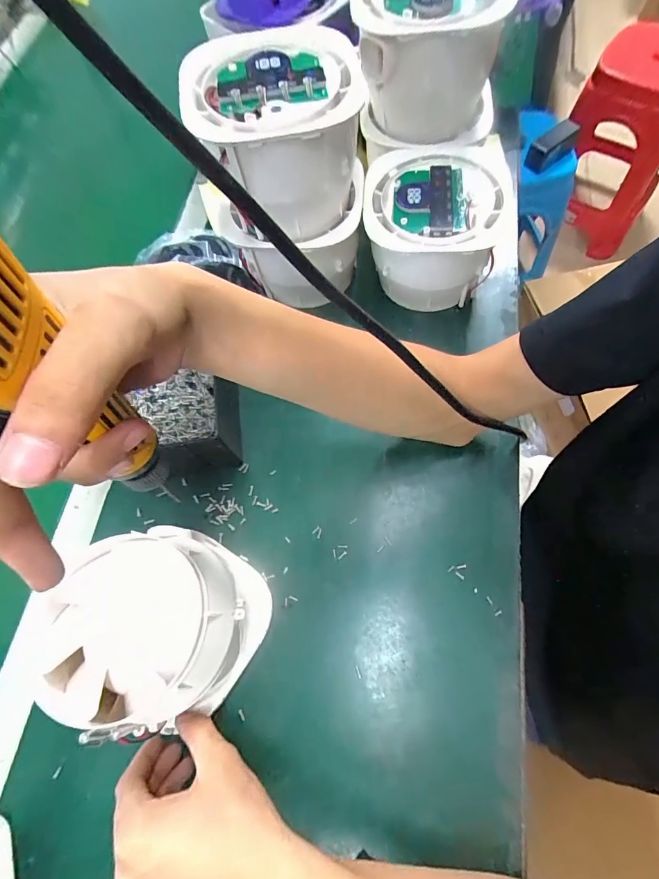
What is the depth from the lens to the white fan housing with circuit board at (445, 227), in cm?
41.7
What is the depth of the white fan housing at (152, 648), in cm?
30.0
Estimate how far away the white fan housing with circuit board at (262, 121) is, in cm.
34.0
